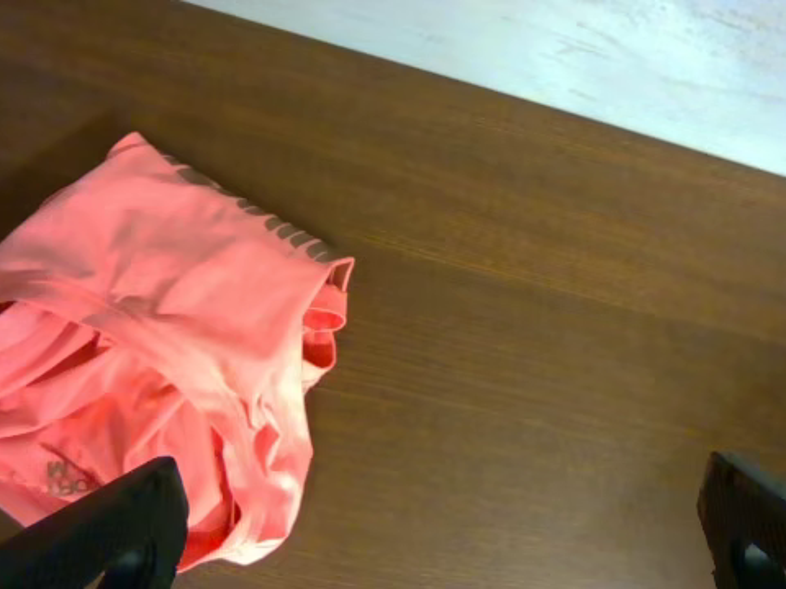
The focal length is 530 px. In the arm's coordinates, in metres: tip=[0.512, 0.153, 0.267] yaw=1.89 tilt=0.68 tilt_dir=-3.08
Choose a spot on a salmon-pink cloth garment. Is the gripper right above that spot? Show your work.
Salmon-pink cloth garment: pixel (126, 346)
Spot straight below the gripper: (362, 421)
Error right in the picture ~ -0.129 m
Error up in the picture ~ 0.042 m
Picture right, in the arm's axes = (cos(yaw), sin(yaw)) = (cos(1.89), sin(1.89)) = (-0.314, 0.949)
Picture up, in the arm's axes = (-sin(yaw), cos(yaw)) = (-0.949, -0.314)
Move = error right * picture right + error up * picture up = -0.129 * (-0.314, 0.949) + 0.042 * (-0.949, -0.314) = (0.001, -0.136) m
New position = tip + move = (0.512, 0.153) + (0.001, -0.136) = (0.513, 0.017) m
Distance to move = sqrt(0.001**2 + (-0.136)**2) = 0.136 m
Lined up (within 0.02 m)? 0.136 >= 0.02, so no
